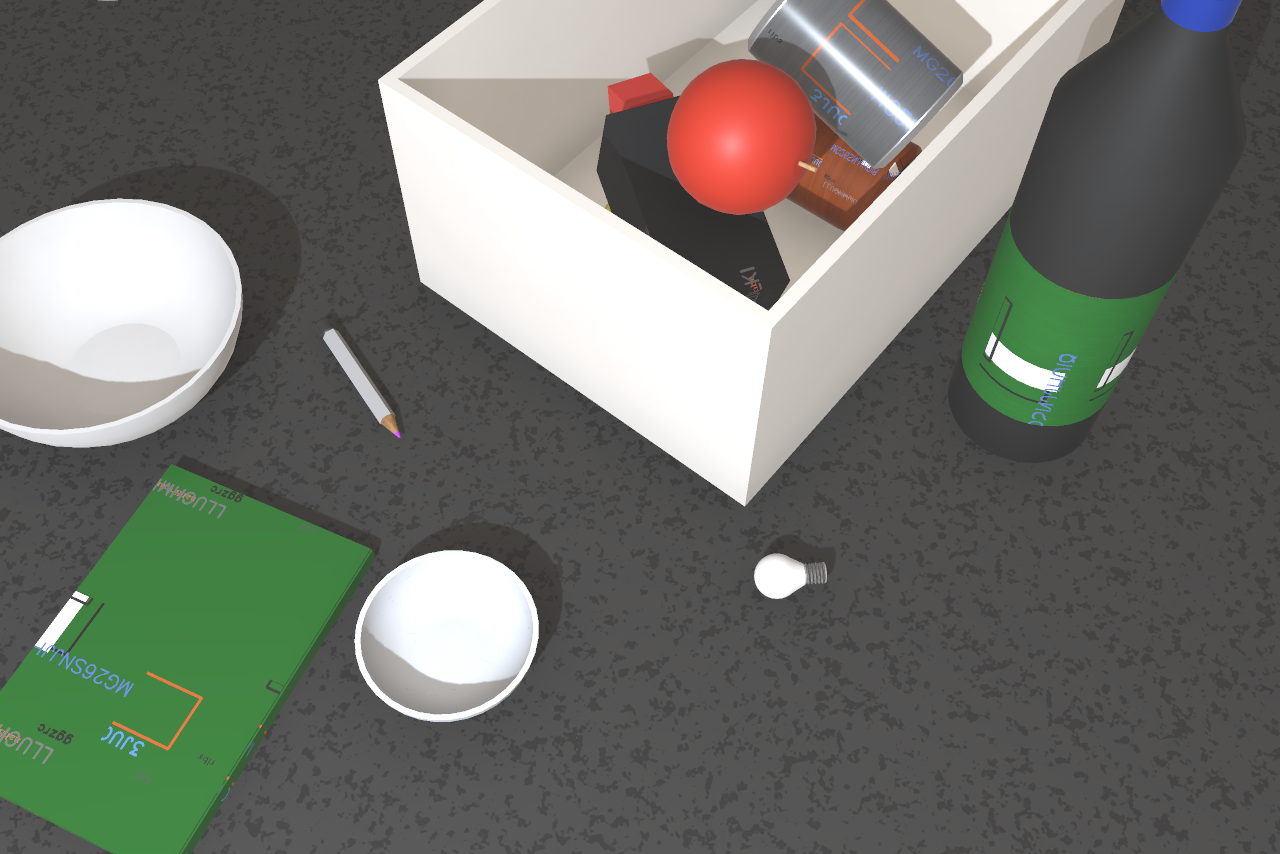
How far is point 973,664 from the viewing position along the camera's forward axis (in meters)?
0.705

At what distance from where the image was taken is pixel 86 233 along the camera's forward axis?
2.648 feet

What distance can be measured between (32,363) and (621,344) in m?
0.364

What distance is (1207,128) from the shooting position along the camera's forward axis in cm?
56.7

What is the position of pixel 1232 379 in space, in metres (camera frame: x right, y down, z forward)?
(0.364, -0.029, 0.807)

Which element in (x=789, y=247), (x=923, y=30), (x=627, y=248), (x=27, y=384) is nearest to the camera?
(x=627, y=248)

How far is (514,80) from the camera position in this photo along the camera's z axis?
2.593ft

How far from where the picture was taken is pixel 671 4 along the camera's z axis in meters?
0.889

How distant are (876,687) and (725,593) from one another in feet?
0.313

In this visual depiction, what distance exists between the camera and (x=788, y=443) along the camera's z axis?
2.482ft

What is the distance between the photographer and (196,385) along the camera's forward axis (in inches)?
28.76

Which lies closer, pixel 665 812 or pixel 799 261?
pixel 665 812

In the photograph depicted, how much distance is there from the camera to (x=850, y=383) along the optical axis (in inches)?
31.35

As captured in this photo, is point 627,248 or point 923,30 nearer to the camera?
point 627,248

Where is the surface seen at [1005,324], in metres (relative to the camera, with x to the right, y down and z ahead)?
(0.194, -0.054, 0.697)

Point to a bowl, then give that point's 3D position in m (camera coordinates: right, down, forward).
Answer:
(112, 321), at (-0.329, -0.066, 0.819)

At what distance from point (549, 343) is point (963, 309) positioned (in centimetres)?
26.6

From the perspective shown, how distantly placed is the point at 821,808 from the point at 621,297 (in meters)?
0.280
